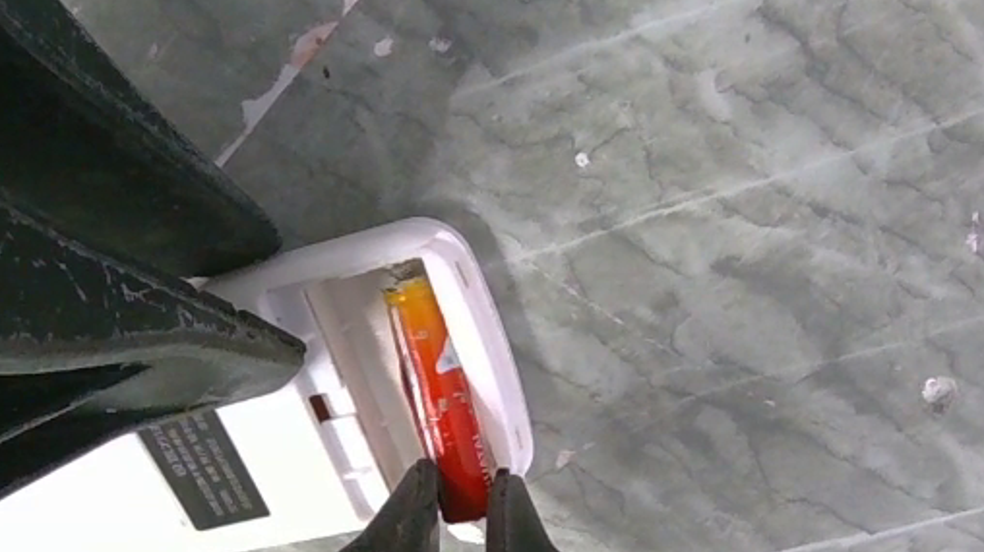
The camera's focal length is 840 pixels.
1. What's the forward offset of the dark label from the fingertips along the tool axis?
0.9 centimetres
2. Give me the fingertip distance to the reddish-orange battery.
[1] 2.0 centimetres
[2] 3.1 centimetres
1
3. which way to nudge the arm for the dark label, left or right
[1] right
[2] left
2
